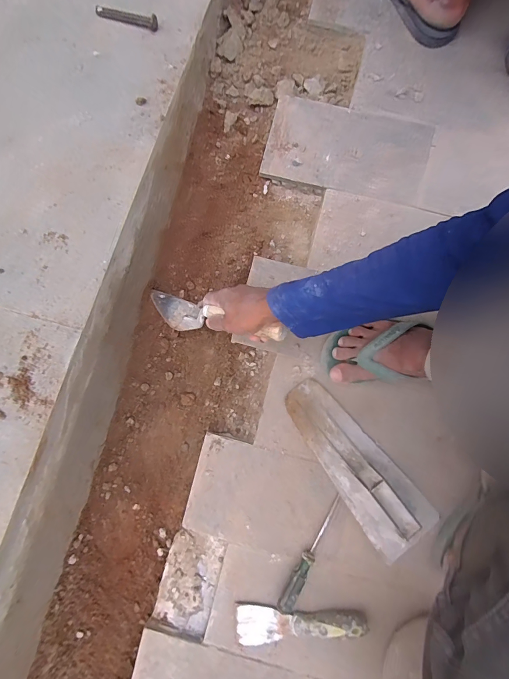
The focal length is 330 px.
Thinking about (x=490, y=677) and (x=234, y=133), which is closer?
(x=490, y=677)

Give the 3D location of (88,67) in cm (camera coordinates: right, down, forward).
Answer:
(-25.6, -42.1, 51.0)

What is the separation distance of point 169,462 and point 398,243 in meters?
0.49

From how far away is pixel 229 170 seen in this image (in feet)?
2.02

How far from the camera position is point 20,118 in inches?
18.86

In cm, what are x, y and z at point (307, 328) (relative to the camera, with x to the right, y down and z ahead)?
(6.6, -1.4, 41.8)

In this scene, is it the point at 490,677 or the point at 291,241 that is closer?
the point at 490,677

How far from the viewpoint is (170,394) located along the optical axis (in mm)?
582

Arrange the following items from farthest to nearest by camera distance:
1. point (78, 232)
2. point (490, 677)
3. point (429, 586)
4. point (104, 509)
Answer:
1. point (104, 509)
2. point (429, 586)
3. point (78, 232)
4. point (490, 677)

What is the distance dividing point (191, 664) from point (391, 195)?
81.4 cm

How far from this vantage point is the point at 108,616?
1.783 ft

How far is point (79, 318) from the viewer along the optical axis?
43.3 centimetres

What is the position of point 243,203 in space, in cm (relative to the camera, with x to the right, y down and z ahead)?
(-2.0, -24.8, 60.6)

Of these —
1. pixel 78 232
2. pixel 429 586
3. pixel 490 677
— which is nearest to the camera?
pixel 490 677

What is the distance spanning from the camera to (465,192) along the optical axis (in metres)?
0.57

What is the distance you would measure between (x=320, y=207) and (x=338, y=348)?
0.26 m

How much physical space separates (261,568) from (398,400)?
343mm

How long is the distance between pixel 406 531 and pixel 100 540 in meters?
0.48

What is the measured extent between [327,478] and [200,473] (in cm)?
20.3

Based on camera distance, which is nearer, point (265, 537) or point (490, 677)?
point (490, 677)

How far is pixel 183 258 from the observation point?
1.973ft

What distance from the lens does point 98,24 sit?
0.52 meters

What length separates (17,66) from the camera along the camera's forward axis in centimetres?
49.5
